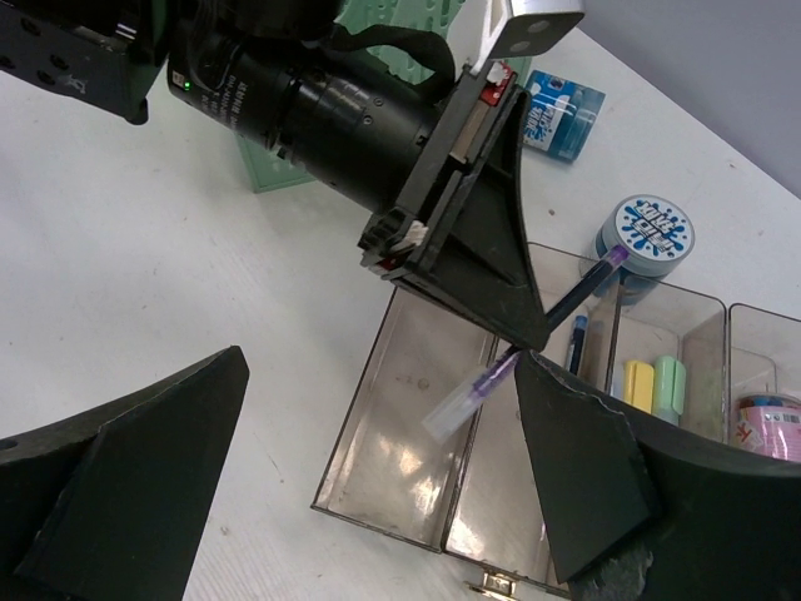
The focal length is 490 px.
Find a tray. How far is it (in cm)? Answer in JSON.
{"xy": [389, 451], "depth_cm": 35.8}
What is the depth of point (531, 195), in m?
0.466
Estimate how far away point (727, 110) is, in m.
0.494
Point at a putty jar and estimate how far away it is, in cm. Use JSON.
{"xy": [650, 232], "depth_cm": 37.0}
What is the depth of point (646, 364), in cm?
37.9
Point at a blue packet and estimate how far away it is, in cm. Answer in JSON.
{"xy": [560, 113], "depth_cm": 43.7}
